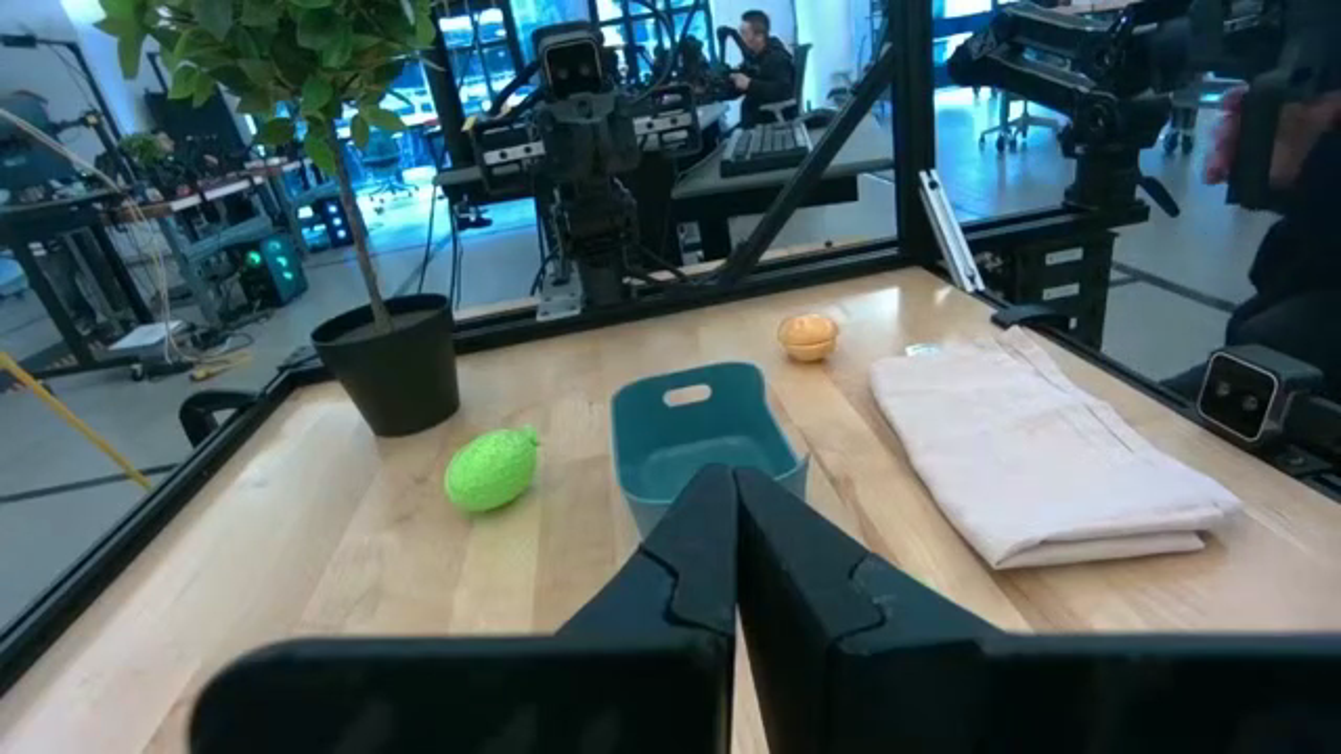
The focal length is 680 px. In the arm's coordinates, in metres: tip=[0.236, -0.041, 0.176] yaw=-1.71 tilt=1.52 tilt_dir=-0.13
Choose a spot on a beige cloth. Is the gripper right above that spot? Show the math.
Beige cloth: at (1054, 489)
Going straight down, the gripper lands: below the picture
Offset right in the picture ≈ 0.172 m
Offset up in the picture ≈ 0.223 m
Picture right, in the arm's axes = (cos(yaw), sin(yaw)) = (cos(-1.71), sin(-1.71)) = (-0.139, -0.990)
Picture up, in the arm's axes = (-sin(yaw), cos(yaw)) = (0.990, -0.139)
Move = offset right × picture right + offset up × picture up = 0.172 × (-0.139, -0.990) + 0.223 × (0.990, -0.139) = (0.197, -0.201) m
Target = tip + move = (0.236, -0.041) + (0.197, -0.201) = (0.433, -0.242) m
Distance to move = √(0.197² + (-0.201)²) = 0.281 m
Lined up (within 0.02 m)? 0.281 ≥ 0.02, so no
